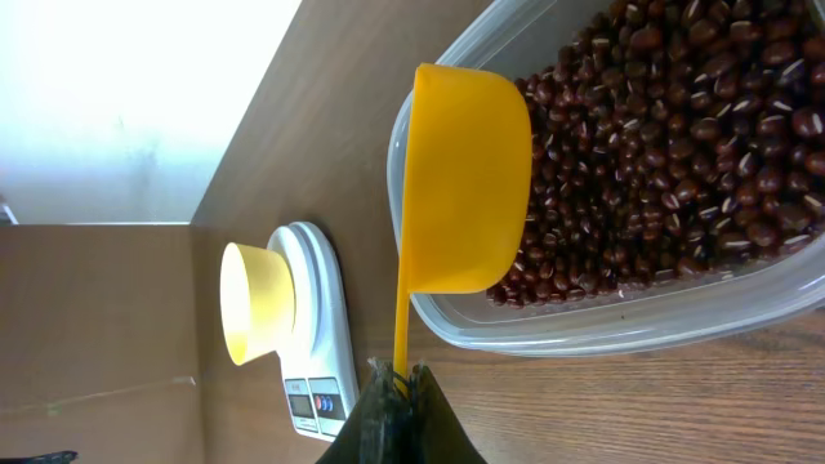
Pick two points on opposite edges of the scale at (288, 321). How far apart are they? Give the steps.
Real size ≈ 21.7 cm
Opposite edges: (271, 236), (302, 433)
Apparent size = √((302 − 271)² + (433 − 236)²) = 199 px
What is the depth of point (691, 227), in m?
0.130
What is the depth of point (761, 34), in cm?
11.0
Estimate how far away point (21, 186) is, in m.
0.809
